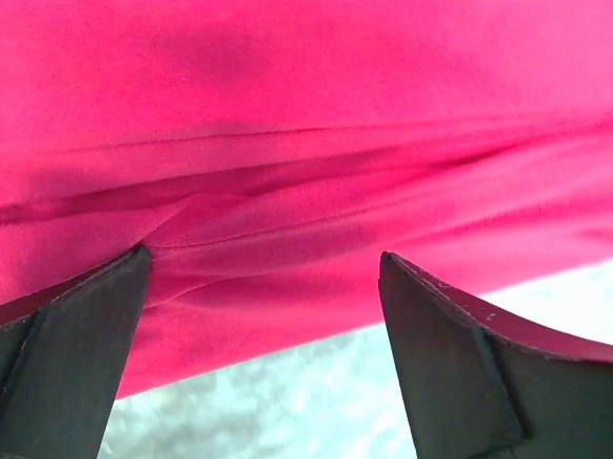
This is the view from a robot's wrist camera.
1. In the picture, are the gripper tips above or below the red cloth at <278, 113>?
Below
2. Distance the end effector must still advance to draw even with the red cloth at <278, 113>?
0.040 m
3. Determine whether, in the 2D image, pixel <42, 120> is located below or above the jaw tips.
Above
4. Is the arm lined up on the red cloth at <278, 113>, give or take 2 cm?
No
